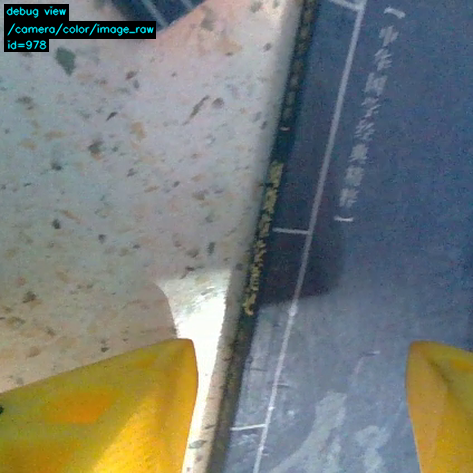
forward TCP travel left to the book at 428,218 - 3.4 cm
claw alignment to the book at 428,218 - right: 3.4 cm, up: 1.8 cm
